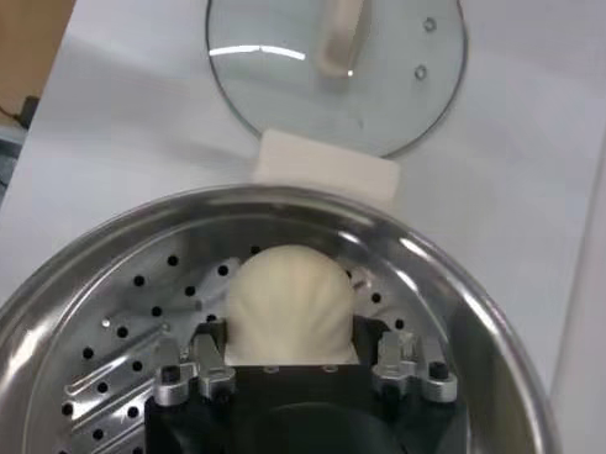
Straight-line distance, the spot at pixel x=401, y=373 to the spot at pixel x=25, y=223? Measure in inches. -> 15.6 in.
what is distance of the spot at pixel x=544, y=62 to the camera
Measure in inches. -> 18.7 in.
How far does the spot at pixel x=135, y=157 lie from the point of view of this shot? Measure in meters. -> 0.410 m.
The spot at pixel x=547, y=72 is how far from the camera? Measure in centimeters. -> 47.4 cm.
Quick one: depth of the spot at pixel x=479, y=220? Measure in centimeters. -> 44.5 cm.
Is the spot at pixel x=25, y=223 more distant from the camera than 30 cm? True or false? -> True.
